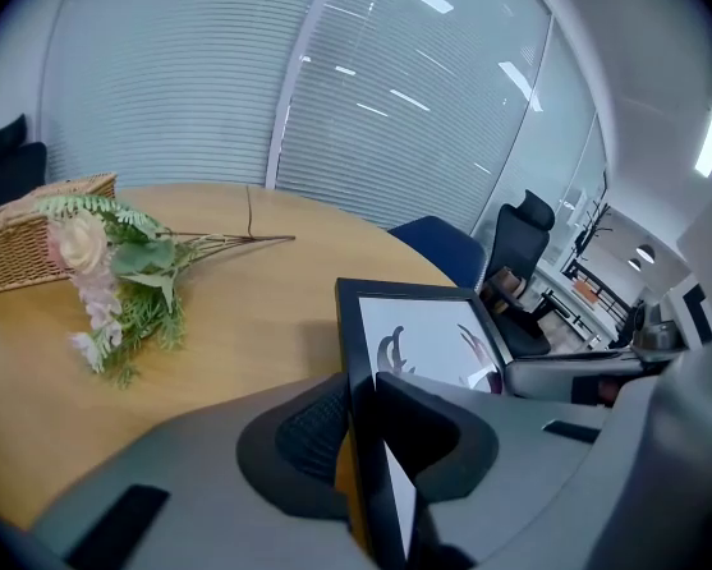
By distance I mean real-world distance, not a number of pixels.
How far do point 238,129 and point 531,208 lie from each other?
1.413 meters

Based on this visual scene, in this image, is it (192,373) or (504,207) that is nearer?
(192,373)

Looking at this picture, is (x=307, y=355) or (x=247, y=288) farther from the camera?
(x=247, y=288)

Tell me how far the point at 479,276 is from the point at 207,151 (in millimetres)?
878

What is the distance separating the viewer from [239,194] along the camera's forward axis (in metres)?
0.447

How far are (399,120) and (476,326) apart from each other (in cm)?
72.9

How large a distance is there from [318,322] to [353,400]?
101 millimetres

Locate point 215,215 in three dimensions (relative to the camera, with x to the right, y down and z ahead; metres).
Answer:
(-0.275, -0.135, 0.316)

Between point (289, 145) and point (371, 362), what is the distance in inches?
26.22

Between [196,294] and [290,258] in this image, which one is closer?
[196,294]

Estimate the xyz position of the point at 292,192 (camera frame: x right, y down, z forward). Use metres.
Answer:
(-0.222, -0.321, 0.611)

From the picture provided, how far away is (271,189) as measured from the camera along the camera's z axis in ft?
1.846

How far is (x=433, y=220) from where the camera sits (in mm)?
624

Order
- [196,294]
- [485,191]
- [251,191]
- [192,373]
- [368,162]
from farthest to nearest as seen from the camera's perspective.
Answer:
[485,191] → [368,162] → [251,191] → [196,294] → [192,373]

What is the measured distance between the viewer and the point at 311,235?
0.355 meters

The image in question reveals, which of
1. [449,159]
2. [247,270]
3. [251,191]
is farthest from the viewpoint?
[449,159]

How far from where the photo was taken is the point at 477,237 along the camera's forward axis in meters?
1.032

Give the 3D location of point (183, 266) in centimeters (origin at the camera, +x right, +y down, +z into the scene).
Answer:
(-16.0, -1.6, 14.4)

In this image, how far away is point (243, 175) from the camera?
0.522 metres

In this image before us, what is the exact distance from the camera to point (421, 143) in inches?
24.23

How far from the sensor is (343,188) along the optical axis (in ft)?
2.152

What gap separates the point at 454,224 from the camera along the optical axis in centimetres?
92.2

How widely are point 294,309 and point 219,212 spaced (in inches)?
11.98
